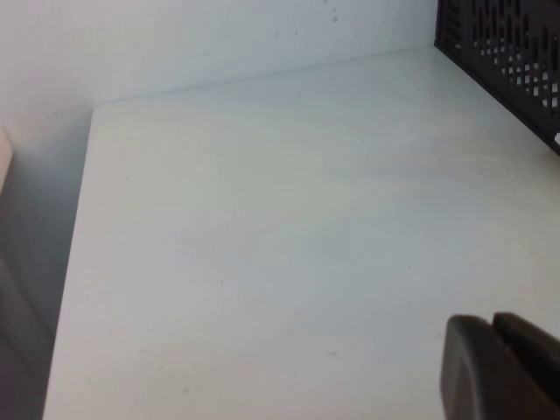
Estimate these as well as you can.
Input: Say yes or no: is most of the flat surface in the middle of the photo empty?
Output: Yes, it's mostly empty.
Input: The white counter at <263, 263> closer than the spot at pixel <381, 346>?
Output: No
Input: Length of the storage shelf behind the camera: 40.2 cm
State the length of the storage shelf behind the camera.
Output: The storage shelf behind the camera is 40.2 cm long.
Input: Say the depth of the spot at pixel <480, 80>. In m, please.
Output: Approximately 0.511m
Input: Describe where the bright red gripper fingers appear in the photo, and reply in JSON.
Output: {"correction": "The gripper fingers are dark grey, not bright red.", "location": "bottom right corner"}
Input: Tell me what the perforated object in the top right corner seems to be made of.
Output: It seems to be made of plastic.
